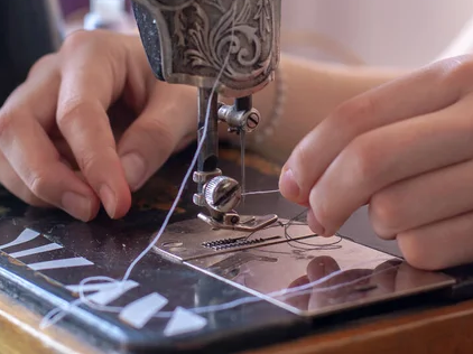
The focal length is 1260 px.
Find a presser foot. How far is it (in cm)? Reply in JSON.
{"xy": [239, 222], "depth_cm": 43.8}
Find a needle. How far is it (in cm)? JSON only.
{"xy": [242, 160], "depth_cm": 43.5}
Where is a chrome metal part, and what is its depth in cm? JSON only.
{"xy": [297, 267], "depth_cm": 40.1}
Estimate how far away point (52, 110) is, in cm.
50.9
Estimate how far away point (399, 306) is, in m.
0.379
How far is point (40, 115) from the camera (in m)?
0.506
